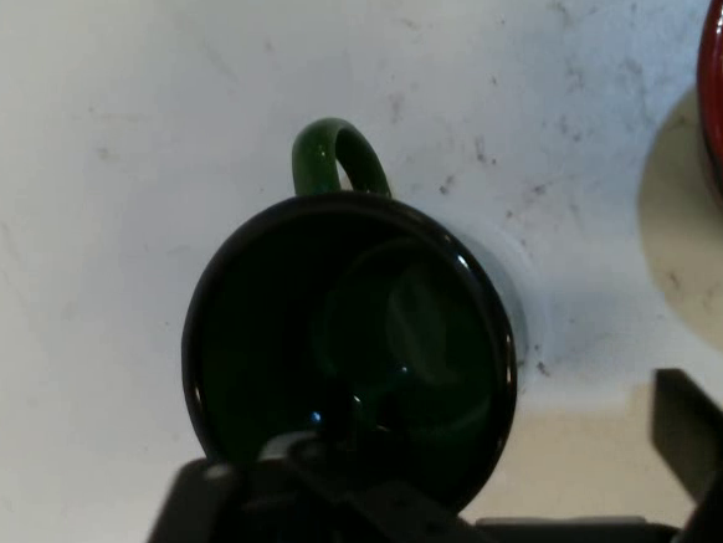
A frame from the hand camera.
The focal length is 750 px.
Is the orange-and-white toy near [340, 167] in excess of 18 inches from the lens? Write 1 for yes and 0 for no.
I don't see the orange-and-white toy anywhere in the frame.
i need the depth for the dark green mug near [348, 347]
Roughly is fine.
~9 inches.
